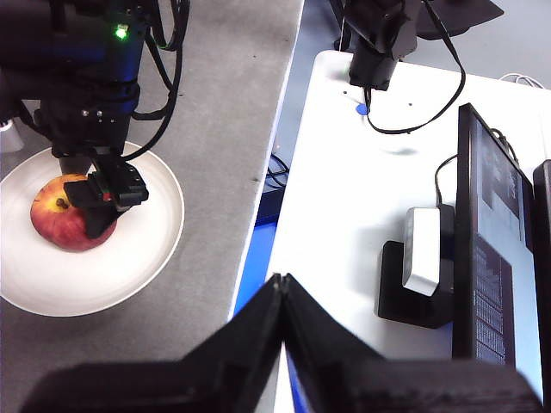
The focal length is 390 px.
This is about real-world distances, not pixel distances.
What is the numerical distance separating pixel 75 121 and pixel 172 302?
19.3 centimetres

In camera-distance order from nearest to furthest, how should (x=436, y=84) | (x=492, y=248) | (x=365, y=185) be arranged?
1. (x=492, y=248)
2. (x=365, y=185)
3. (x=436, y=84)

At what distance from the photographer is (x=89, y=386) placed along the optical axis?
2.08 inches

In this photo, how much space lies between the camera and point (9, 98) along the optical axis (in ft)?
0.882

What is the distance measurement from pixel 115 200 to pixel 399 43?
367 millimetres

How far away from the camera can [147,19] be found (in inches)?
11.16

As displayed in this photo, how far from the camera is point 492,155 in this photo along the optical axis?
0.391 metres

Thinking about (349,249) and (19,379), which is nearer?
(19,379)

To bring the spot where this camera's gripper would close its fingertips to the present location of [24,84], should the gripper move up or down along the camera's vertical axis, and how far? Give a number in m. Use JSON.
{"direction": "up", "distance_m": 0.111}

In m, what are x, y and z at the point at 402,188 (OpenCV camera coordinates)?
(0.152, -0.024, 0.494)

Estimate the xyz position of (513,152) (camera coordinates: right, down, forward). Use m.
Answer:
(0.314, -0.074, 0.534)

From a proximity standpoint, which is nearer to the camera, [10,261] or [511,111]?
[10,261]

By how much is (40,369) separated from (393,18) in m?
0.511

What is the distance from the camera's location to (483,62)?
157.0 centimetres

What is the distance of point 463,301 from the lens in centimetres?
29.1

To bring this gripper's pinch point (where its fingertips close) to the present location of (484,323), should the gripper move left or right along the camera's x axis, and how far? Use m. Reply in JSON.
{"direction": "right", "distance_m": 0.151}

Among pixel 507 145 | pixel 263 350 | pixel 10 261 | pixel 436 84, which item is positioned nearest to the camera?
pixel 263 350

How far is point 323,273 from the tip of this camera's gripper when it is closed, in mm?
310

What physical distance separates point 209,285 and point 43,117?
0.701 ft

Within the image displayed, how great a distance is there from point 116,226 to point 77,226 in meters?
0.045

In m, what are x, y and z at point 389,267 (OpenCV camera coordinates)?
(0.120, 0.067, 0.438)

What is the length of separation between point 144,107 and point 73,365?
0.310m

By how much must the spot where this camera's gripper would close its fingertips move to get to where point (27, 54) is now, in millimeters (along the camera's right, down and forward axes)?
(-163, -125, 119)

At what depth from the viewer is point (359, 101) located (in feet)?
1.815

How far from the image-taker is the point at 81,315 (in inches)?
14.51

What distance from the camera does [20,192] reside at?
423 mm

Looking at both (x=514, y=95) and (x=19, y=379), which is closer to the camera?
(x=19, y=379)
